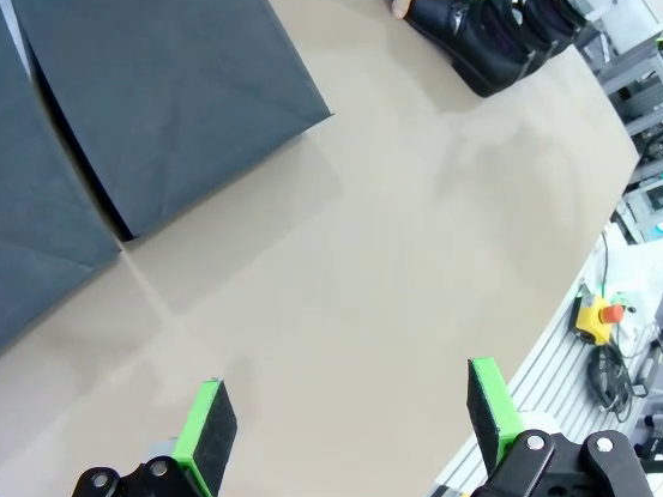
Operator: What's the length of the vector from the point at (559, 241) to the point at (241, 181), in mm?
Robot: 471 mm
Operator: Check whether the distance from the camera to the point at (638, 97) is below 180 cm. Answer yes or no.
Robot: no
